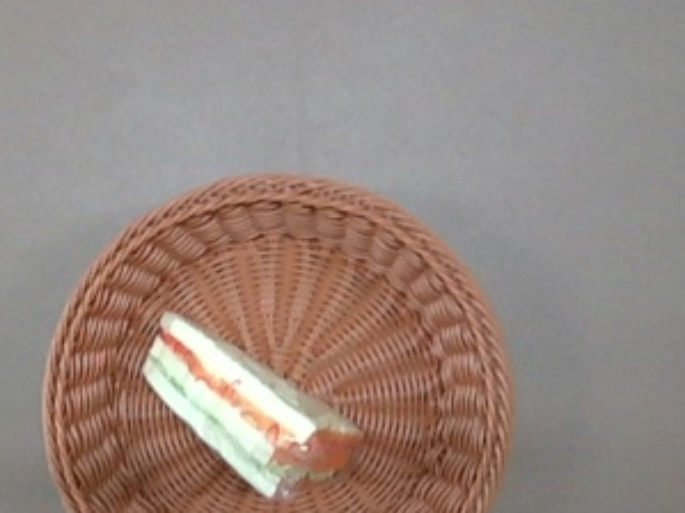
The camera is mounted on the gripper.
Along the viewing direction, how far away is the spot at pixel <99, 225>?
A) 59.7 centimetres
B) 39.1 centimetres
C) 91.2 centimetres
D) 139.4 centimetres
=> A)
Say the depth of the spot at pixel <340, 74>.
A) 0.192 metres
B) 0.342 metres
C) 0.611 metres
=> C)
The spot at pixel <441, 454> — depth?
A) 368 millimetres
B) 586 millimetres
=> B)
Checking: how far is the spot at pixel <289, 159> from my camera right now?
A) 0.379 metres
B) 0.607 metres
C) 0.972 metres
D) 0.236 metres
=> B)
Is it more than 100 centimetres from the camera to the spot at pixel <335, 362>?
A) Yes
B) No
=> B)
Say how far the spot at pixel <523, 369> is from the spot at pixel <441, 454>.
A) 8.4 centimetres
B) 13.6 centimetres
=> A)
